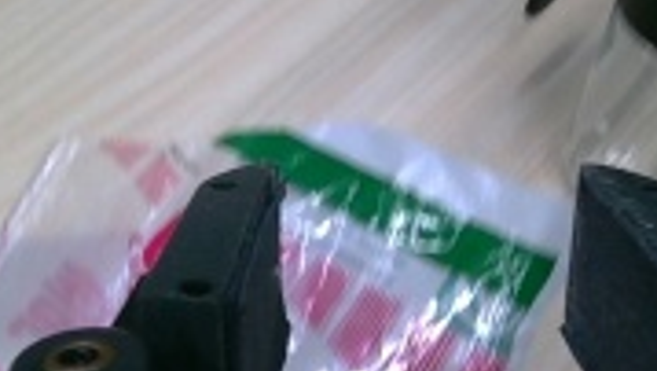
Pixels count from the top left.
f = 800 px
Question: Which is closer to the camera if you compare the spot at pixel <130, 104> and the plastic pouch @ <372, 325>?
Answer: plastic pouch @ <372, 325>

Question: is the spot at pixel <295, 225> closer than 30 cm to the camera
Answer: Yes.

